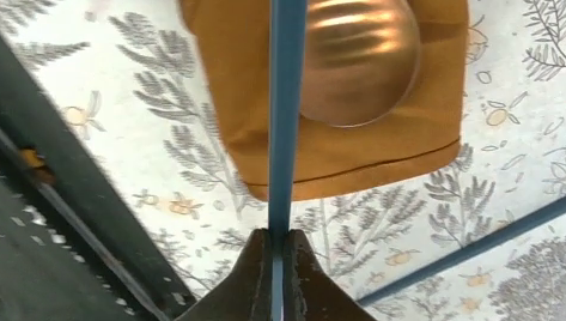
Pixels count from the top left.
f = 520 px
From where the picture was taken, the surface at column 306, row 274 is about 10.4cm away.
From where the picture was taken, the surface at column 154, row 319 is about 29.9cm away.
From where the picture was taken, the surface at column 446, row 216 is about 27.6cm away.
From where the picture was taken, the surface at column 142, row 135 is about 20.4cm away.
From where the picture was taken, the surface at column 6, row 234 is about 22.2cm away.
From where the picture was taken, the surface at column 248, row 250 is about 12.1cm away.
